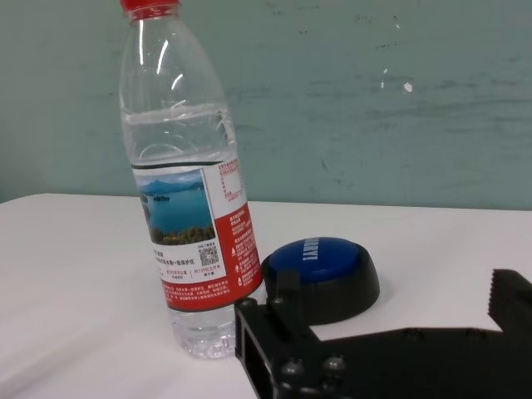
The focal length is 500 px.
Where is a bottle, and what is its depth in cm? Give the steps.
Pixel: (179, 143)
Edge pixels: (137, 186), (239, 163)
Span in the image = sqrt((239 - 137)^2 + (186 - 163)^2) = 105 px
True span: about 5.9 cm
Depth = focal length * true span / span in the image = 500 * 5.9 / 105 = 28.1 cm
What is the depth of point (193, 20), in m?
0.62
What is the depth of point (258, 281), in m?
0.32
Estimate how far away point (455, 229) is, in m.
0.46
